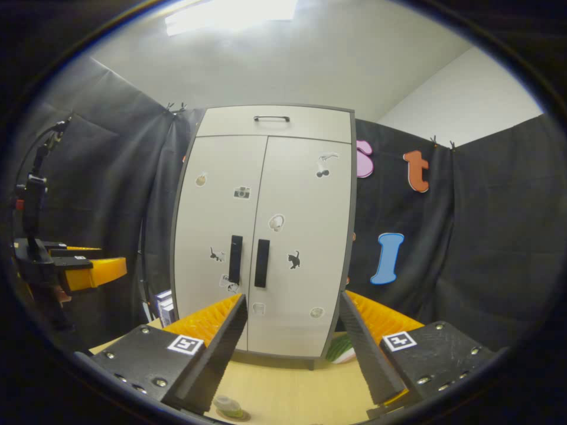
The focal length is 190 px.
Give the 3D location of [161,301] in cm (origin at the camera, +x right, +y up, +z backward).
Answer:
(-46.9, -37.9, -53.5)

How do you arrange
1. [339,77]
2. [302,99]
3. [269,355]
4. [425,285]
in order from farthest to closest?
[302,99]
[339,77]
[425,285]
[269,355]

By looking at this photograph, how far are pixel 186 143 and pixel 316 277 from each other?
1.006 meters

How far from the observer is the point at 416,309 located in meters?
0.817

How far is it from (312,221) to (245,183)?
22.4 centimetres

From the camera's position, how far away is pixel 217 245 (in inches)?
20.26

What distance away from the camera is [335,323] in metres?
0.472

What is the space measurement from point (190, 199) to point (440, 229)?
123.1cm

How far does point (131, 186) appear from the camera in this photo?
0.719m

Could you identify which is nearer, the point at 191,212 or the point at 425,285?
the point at 191,212

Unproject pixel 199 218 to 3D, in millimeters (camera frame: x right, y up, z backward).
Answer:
(-249, -18, -526)

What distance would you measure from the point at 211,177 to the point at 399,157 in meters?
0.948

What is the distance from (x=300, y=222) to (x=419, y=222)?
76.9cm

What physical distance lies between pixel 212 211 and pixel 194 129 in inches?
29.39

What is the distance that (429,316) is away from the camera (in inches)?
30.23

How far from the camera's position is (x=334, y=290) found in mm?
485

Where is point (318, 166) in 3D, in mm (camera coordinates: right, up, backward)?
(99, 150, -525)

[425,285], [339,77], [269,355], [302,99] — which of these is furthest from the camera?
[302,99]

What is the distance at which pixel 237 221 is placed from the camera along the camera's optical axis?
51.9 centimetres

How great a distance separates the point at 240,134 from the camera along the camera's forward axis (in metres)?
0.552

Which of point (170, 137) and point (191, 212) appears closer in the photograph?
point (191, 212)

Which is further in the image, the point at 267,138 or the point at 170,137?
the point at 170,137

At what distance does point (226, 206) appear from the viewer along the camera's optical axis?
1.725 feet
